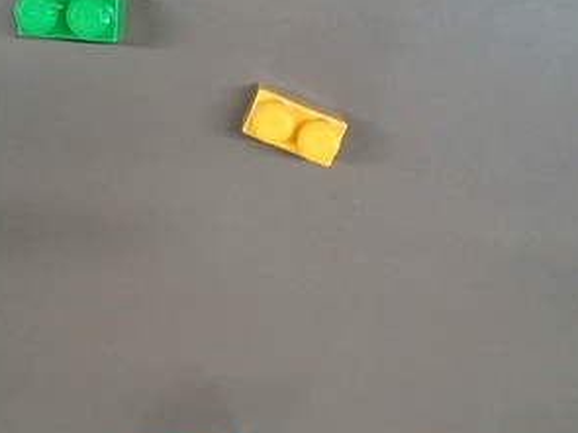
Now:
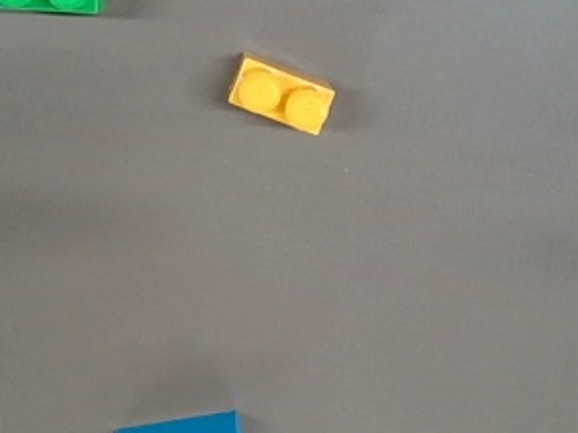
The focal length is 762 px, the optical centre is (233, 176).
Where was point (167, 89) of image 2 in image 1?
[182, 117]
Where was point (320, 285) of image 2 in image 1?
[328, 315]
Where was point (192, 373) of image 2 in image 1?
[199, 399]
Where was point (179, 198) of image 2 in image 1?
[191, 225]
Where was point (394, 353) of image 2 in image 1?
[401, 386]
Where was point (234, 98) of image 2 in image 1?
[247, 128]
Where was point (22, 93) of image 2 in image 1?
[40, 117]
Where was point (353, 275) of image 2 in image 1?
[361, 306]
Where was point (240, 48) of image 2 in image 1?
[255, 78]
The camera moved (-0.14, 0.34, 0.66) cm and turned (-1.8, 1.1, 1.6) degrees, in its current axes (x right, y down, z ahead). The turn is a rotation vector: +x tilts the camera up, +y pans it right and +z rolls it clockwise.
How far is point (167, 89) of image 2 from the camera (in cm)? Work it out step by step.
Match in image 1: (182, 117)
Lens distortion: small
With the camera's turn undone = (182, 117) rotated by (1.8, -1.1, -1.6) degrees = (165, 94)
Shift in y = 94 - 89 = 5 px, too small to triangulate
Depth ~ 52.0 cm
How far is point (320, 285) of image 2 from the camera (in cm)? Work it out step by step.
Match in image 1: (328, 315)
Lens distortion: small
With the camera's turn undone = (328, 315) rotated by (1.8, -1.1, -1.6) degrees = (316, 288)
Shift in x = 316 - 320 = -4 px, too small to triangulate
Depth ~ 56.0 cm
